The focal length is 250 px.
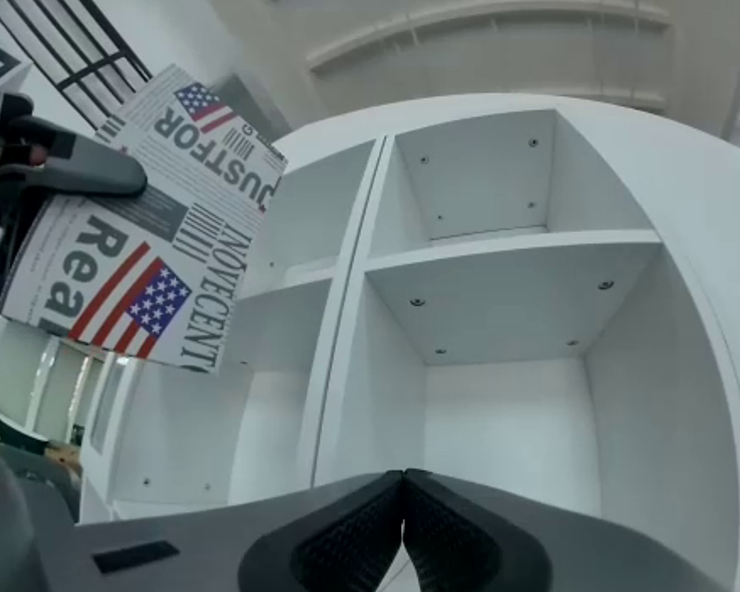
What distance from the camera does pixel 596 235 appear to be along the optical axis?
15.7 cm

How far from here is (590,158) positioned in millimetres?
234

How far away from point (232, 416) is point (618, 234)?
68.6 cm

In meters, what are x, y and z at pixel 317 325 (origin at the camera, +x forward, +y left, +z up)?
(0.335, 0.069, -0.038)

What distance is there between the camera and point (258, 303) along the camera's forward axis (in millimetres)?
308

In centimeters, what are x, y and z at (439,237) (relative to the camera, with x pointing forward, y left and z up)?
(56.6, -15.3, 13.4)

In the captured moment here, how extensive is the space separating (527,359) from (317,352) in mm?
313

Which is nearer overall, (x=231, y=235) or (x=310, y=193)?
(x=231, y=235)

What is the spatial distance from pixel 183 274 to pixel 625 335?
42.2cm

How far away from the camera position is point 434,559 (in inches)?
2.46

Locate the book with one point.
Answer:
[143,225]

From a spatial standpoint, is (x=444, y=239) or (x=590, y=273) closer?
(x=590, y=273)

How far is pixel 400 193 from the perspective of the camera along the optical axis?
0.38m

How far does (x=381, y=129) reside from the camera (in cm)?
120.5

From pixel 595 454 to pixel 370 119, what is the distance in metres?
1.75

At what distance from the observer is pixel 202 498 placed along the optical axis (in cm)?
37.2

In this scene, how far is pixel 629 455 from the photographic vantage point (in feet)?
0.50

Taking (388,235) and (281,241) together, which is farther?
(281,241)
